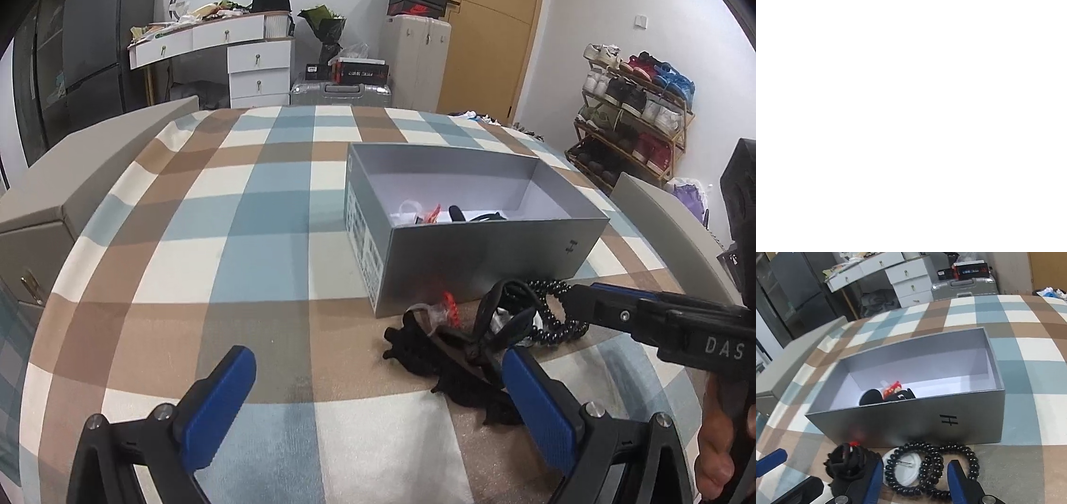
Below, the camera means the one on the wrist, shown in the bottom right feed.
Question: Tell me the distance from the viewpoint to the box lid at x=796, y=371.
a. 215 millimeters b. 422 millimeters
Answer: b

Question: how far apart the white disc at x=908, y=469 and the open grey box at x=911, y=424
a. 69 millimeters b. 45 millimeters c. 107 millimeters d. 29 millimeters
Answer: b

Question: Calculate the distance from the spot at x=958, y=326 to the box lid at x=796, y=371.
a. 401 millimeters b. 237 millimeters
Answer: a

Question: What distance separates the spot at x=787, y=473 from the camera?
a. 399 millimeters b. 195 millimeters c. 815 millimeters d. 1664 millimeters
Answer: b

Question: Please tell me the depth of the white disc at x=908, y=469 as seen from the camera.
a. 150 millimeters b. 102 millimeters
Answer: a

